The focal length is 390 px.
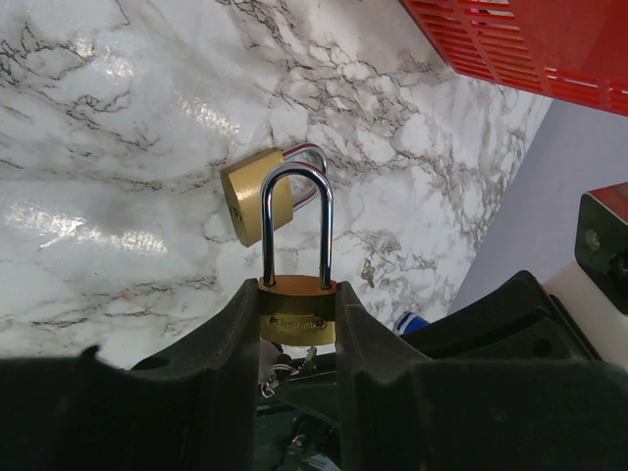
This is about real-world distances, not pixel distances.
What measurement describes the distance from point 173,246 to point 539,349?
0.767 ft

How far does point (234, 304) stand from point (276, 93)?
21.9cm

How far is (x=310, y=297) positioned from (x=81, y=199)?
167 millimetres

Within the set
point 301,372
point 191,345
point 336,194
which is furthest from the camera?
point 336,194

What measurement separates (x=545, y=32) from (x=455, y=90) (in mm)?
196

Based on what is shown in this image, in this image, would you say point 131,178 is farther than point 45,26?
Yes

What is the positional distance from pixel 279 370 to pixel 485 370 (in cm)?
15.8

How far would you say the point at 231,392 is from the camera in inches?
3.29

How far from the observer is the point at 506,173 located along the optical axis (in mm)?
705

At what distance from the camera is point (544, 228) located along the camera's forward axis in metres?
0.73

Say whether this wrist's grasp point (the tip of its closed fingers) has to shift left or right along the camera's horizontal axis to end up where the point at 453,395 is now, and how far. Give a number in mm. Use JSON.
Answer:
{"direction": "right", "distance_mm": 18}

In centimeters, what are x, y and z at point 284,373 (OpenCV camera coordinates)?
(-1.5, 6.2, 17.8)

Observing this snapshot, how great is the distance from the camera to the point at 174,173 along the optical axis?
258 mm

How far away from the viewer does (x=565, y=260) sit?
696 mm

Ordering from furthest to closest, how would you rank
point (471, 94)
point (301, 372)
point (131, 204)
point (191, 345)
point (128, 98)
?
point (471, 94), point (131, 204), point (128, 98), point (301, 372), point (191, 345)

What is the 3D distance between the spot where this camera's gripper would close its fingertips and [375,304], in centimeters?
39.9

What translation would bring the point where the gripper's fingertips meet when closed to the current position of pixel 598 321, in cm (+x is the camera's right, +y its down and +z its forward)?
(12.5, 1.5, 1.0)

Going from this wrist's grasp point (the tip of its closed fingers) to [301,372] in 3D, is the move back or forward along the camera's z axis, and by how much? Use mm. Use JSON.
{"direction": "forward", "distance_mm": 26}

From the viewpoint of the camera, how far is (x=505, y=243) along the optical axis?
2.490ft

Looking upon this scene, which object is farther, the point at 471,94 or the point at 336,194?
the point at 471,94

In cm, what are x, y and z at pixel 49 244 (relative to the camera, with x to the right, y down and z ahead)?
(-15.5, 0.3, 22.1)

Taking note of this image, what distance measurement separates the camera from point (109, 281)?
0.25m

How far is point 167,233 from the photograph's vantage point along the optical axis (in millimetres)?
270

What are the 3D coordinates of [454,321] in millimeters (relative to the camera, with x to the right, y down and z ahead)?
(64, 38, 179)

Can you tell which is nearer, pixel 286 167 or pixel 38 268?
pixel 286 167

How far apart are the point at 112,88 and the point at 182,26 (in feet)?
0.18

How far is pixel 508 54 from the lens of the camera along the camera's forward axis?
33.2cm
